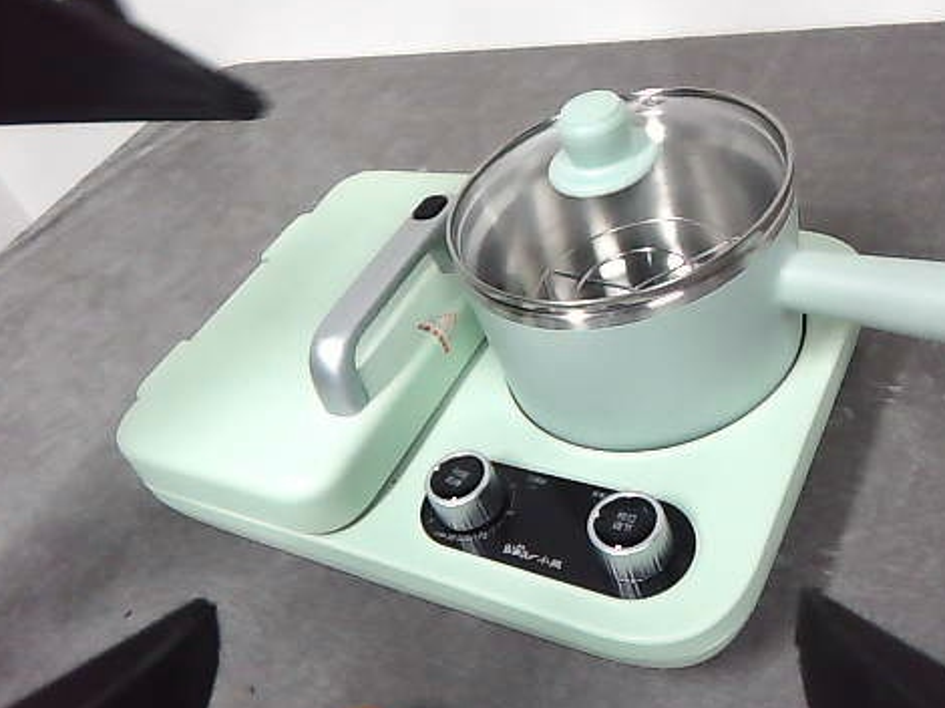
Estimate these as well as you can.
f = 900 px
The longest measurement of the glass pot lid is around 15.6 centimeters.
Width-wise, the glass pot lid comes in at 9.8 centimeters.
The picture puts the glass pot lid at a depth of 39.9 centimeters.
